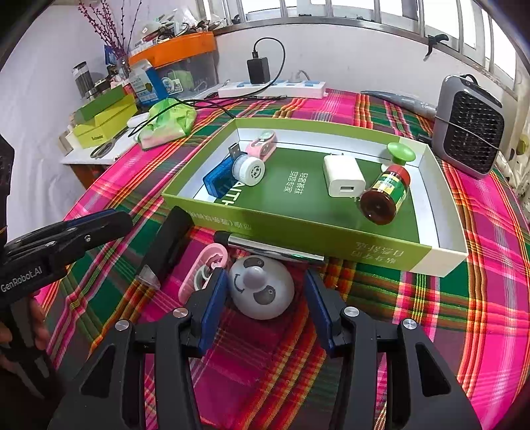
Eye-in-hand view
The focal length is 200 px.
Question: Find which of the green knob at (400, 154) and the pink clip at (202, 271) lies farther from the camera.
Answer: The green knob is farther.

Question: What's the actual width across the white jar at (250, 170)?
Answer: The white jar at (250, 170): about 3.1cm.

Question: Measure the width of the white panda gadget at (262, 288) from the image.
Answer: Around 3.7cm, I'd say.

Question: When you look at this photo, can you tell me which of the two, the white panda gadget at (262, 288) or the green box lid at (252, 232), is positioned farther away from the camera that took it?
Answer: That would be the green box lid.

Question: i need the depth for the brown bottle at (385, 195)
Answer: It's 12.8cm away.

Question: How far is the black bar at (166, 245) from me, looking through this camera?
Answer: 13.8cm or so.

